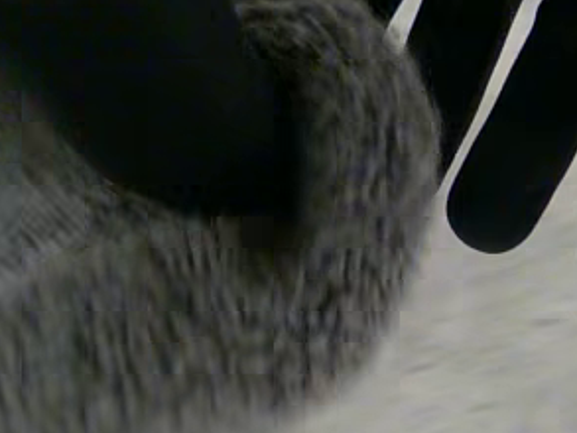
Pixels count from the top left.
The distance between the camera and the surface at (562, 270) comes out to 535 millimeters.
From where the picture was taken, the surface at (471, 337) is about 542 millimeters away.
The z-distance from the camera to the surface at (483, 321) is 542 millimeters.
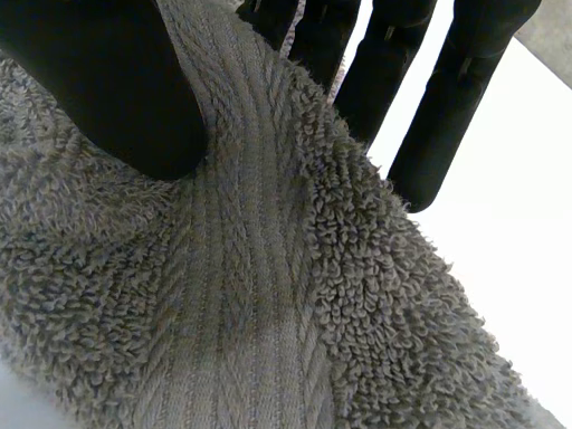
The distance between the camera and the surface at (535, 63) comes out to 564 millimeters.
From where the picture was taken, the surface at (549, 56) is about 584 millimeters away.
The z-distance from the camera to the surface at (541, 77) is 525 millimeters.
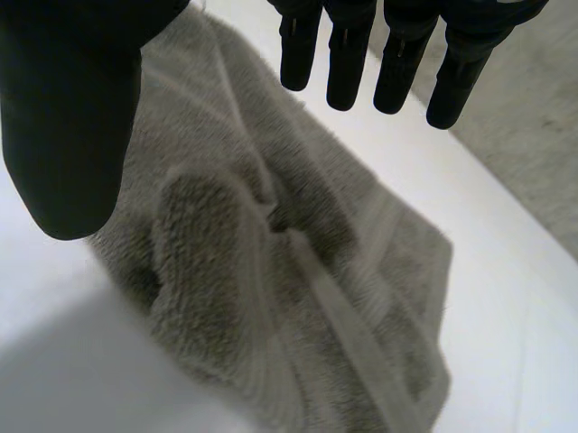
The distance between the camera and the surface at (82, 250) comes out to 173 millimeters.
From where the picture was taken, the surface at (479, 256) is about 391 millimeters away.
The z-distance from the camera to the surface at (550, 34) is 494 millimeters.
